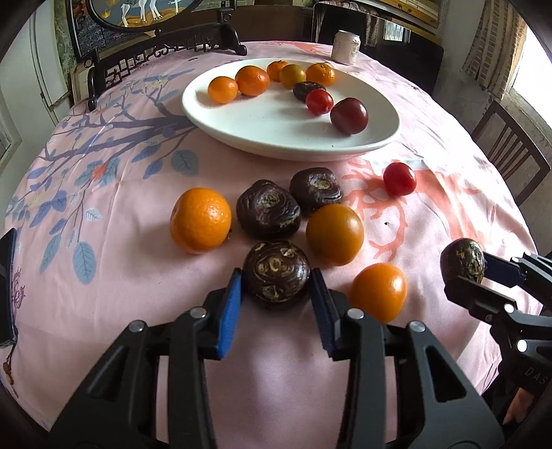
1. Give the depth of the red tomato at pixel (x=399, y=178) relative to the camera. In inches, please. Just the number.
6
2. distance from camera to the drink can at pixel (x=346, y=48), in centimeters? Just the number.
36
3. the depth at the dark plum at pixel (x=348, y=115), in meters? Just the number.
0.18
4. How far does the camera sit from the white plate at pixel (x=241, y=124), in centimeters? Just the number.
20
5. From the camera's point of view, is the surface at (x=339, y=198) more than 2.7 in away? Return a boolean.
True
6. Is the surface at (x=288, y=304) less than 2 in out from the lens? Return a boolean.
False
